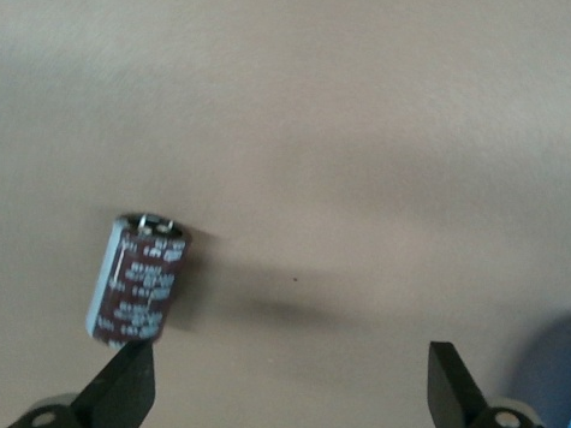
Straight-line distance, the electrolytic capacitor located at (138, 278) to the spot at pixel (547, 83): 0.178 metres.
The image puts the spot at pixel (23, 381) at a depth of 0.221 metres.
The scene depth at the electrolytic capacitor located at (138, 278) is 0.177 metres.
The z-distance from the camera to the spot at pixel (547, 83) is 0.180 metres.
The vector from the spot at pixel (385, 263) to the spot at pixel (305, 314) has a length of 0.041 metres.
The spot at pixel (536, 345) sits 0.204 metres from the camera.
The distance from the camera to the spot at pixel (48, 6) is 0.185 metres.
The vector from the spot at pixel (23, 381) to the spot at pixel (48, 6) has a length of 0.163 metres.
